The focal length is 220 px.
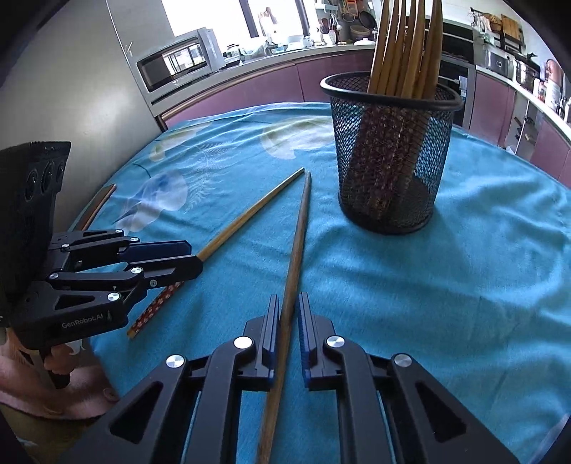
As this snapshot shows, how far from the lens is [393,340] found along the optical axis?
103 millimetres

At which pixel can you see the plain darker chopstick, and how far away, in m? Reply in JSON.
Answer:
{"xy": [298, 243], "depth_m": 0.157}

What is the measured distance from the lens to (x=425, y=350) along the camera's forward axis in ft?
0.306

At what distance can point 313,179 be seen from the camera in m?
0.201

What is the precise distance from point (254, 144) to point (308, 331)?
0.860ft

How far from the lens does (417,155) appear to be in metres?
0.096

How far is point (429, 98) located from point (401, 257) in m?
0.114

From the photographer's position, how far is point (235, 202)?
0.206 meters

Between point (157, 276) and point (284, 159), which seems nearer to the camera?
point (157, 276)

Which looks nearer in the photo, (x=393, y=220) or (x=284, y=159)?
(x=393, y=220)

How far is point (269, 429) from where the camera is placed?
8.5 centimetres

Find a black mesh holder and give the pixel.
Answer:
[389, 160]

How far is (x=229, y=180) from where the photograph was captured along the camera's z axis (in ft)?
0.763

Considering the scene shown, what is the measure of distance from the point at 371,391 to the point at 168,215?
24.5 centimetres

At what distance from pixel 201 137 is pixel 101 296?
13.87 inches

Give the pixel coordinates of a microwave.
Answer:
(175,61)

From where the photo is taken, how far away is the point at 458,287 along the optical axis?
0.107 meters

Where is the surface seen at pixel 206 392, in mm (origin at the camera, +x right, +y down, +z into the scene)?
(-24, 44, 53)

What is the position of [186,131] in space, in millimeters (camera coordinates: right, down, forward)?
(-227, -261, 408)

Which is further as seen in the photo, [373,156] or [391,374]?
[373,156]
